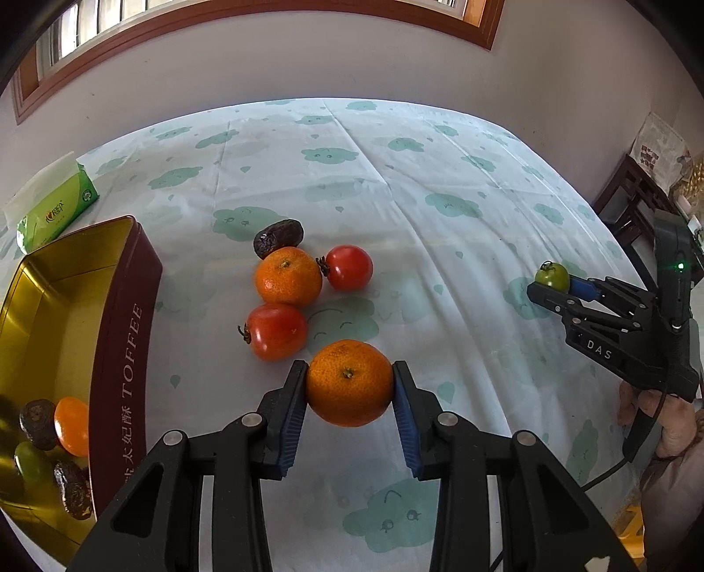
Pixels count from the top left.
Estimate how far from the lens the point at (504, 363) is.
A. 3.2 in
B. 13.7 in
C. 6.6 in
C
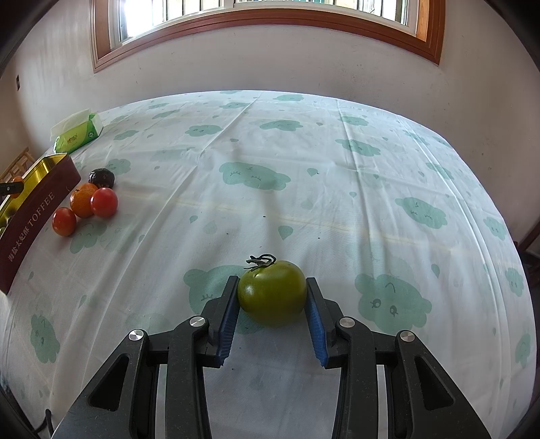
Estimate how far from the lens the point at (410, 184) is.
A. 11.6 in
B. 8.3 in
B
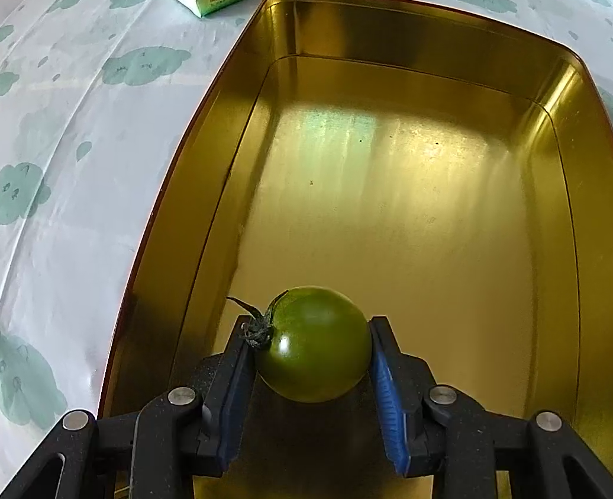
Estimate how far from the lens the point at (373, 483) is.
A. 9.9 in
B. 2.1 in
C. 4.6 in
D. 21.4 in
C
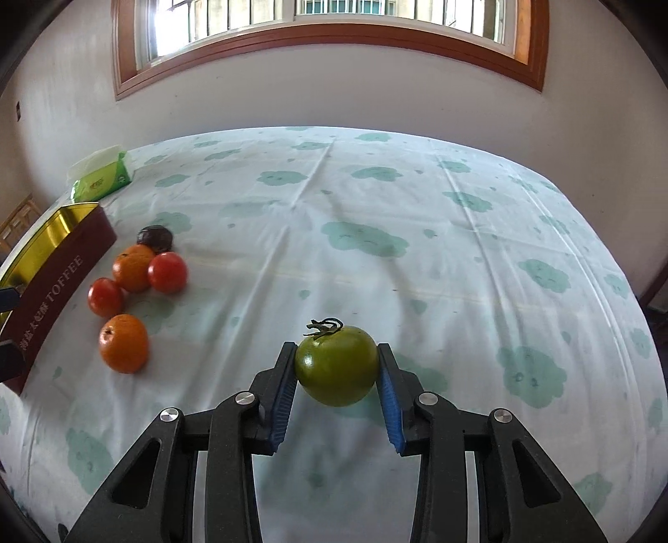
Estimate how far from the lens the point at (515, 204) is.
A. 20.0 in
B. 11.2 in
B
